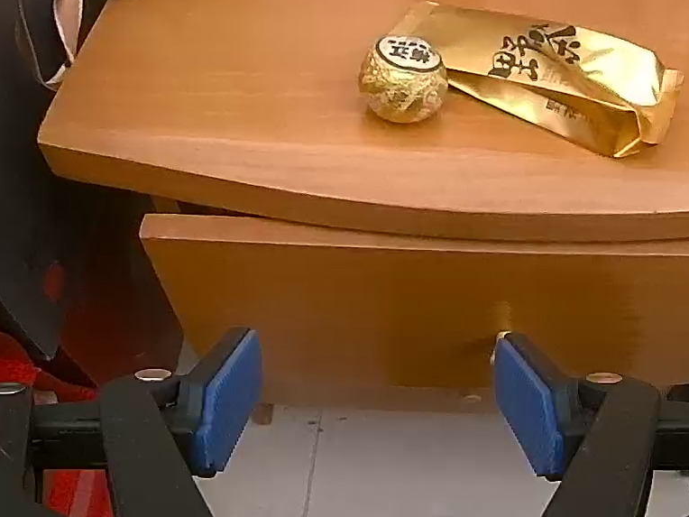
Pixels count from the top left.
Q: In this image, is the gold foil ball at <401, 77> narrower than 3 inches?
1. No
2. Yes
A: 2
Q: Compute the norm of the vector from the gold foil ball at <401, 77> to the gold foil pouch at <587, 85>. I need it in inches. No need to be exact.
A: 3 inches.
